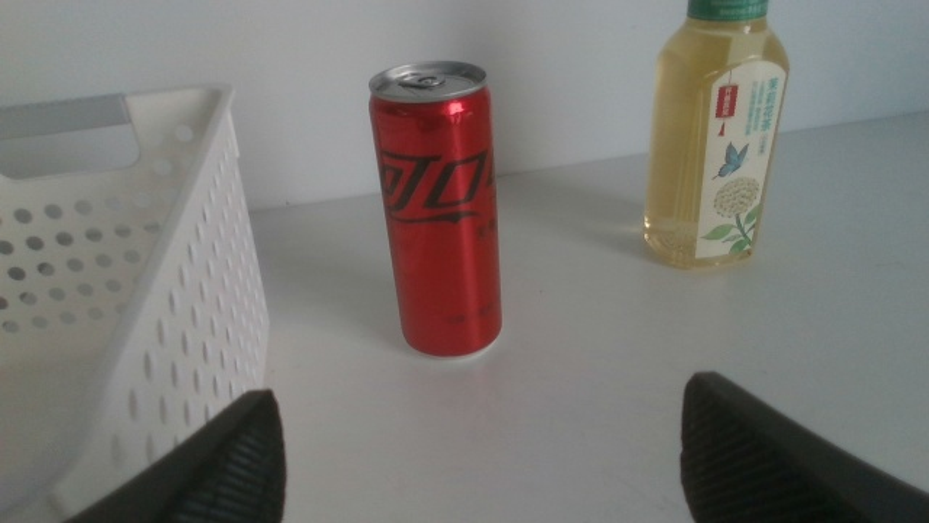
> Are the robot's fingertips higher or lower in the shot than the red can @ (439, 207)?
Lower
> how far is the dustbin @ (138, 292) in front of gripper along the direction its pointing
2.2 inches
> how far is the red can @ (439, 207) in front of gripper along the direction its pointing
7.3 inches
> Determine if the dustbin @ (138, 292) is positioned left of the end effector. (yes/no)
Yes
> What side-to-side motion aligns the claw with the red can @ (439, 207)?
0.6 inches left
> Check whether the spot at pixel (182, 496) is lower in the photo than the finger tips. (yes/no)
Yes
